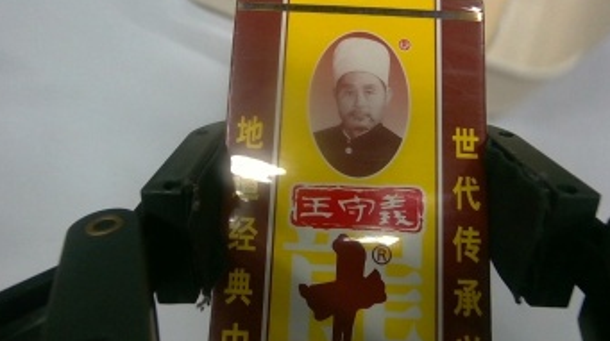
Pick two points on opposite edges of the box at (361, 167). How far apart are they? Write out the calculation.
Real size ≈ 4.8 cm
Opposite edges: (231, 167), (482, 167)
Apparent size = 482 − 231 = 251 px
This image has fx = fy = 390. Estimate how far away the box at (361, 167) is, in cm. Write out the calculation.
Depth = focal length × real size / apparent size = 390 × 4.8 / 251 = 7.5 cm
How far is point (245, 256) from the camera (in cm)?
7.2
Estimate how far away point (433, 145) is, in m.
0.08
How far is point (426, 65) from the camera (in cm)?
7.9
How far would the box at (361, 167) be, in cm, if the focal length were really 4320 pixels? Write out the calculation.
Depth = focal length × real size / apparent size = 4320 × 4.8 / 251 = 82.6 cm
